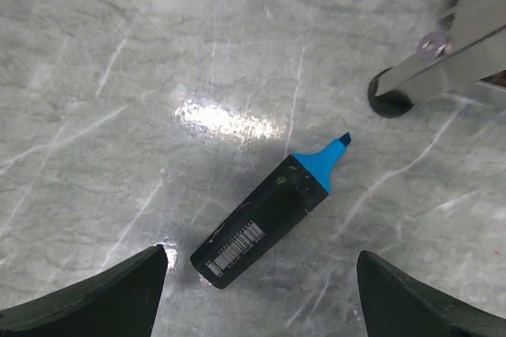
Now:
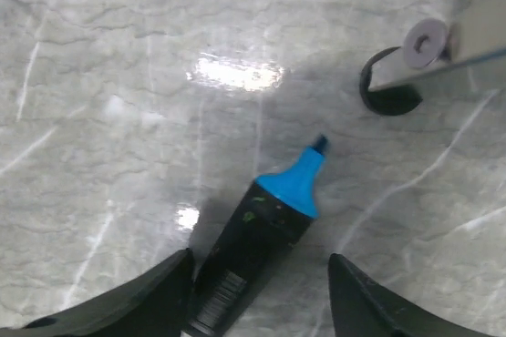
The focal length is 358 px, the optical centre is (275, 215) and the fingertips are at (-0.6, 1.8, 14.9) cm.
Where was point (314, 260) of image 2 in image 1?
[326, 229]
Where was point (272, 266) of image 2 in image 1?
[289, 223]
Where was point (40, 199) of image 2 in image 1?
[102, 163]
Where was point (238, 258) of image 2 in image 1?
[263, 213]
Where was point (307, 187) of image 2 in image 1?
[329, 167]
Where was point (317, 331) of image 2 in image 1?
[324, 293]
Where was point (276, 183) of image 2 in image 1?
[306, 160]
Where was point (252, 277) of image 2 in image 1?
[270, 231]
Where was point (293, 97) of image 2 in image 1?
[319, 97]
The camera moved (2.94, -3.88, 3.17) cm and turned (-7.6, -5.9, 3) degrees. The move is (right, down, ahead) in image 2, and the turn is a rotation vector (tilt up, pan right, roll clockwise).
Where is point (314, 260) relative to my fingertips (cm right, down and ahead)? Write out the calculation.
Same point in image 1: (326, 229)
Lens distortion: small
Without the rotation = (326, 229) rotated by (7.6, 5.9, -3) degrees = (364, 177)
Parallax in y = 177 − 260 = -83 px
Pixels from centre = 177 − 215 = -38 px
Depth = (focal length × move down − pixels from centre × move ahead) ÷ parallax = (358 × (-3.88) − (-38) × 3.17) ÷ (-83) = (-1389.04 − (-120.46)) ÷ (-83) = -1268.58 ÷ (-83) = 15.3 cm
Right of the camera = (x − centre x) × depth ÷ focal length = (314 − 275) × 15.3 ÷ 358 = 1.7 cm
Down from the camera = (y − centre y) × depth ÷ focal length = (260 − 215) × 15.3 ÷ 358 = 1.9 cm
From the fingertips = (right, down, depth) − fingertips = (1.7, 1.9, 15.3) − (-0.6, 1.8, 14.9) = (2.3, 0.1, 0.4) cm
Would closing now pinch that exact spot? maybe
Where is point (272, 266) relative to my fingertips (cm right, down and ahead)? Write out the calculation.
Same point in image 1: (289, 223)
Lens distortion: small
Without the rotation = (289, 223) rotated by (7.6, 5.9, -3) degrees = (326, 173)
Parallax in y = 173 − 266 = -93 px
Pixels from centre = 173 − 215 = -42 px
Depth = (focal length × move down − pixels from centre × move ahead) ÷ parallax = (358 × (-3.88) − (-42) × 3.17) ÷ (-93) = (-1389.04 − (-133.14)) ÷ (-93) = -1255.9 ÷ (-93) = 13.5 cm
Right of the camera = (x − centre x) × depth ÷ focal length = (272 − 275) × 13.5 ÷ 358 = -0.1 cm
Down from the camera = (y − centre y) × depth ÷ focal length = (266 − 215) × 13.5 ÷ 358 = 1.9 cm
From the fingertips = (right, down, depth) − fingertips = (-0.1, 1.9, 13.5) − (-0.6, 1.8, 14.9) = (0.5, 0.1, -1.4) cm
Would closing now pinch that exact spot? maybe
